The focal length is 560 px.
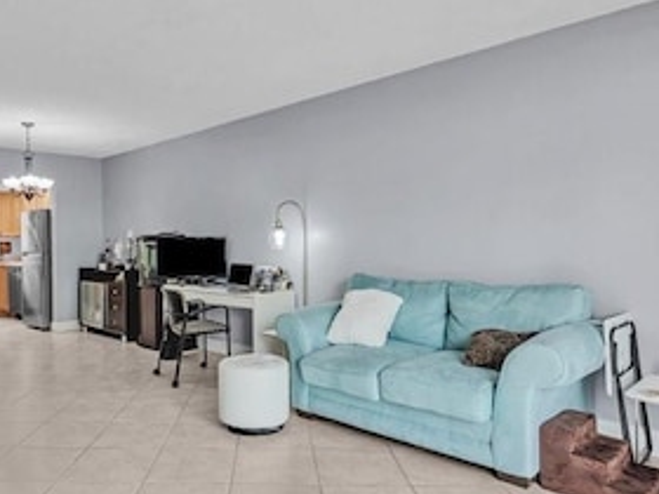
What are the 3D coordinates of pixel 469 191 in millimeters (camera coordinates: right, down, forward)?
(931, -388, 4150)

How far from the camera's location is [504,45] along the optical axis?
157 inches

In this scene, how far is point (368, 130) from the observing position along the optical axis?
185 inches

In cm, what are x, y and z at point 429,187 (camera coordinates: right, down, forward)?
(69, -45, 435)

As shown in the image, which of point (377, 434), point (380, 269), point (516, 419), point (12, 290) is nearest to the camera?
point (516, 419)

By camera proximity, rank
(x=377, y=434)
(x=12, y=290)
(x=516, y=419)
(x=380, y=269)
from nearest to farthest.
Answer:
(x=516, y=419), (x=377, y=434), (x=380, y=269), (x=12, y=290)

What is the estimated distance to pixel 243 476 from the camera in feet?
9.40

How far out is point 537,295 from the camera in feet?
11.9

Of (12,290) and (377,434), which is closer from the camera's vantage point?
(377,434)

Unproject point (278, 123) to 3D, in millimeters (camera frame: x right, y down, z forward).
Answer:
(-537, -1182, 5358)

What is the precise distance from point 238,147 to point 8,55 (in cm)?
260

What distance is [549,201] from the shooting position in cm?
381

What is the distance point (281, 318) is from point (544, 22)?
2470mm

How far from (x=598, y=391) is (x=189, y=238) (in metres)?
3.96

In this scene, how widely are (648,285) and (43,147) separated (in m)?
6.40

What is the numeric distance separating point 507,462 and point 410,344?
1151 mm

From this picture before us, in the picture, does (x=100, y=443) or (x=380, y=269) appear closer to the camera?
(x=100, y=443)

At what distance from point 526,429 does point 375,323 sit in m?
1.28

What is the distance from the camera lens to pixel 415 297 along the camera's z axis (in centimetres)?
410

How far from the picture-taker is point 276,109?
210 inches

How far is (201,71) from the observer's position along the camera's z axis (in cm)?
401

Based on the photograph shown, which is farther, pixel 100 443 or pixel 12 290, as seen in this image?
pixel 12 290

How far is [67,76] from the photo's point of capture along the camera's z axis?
389cm
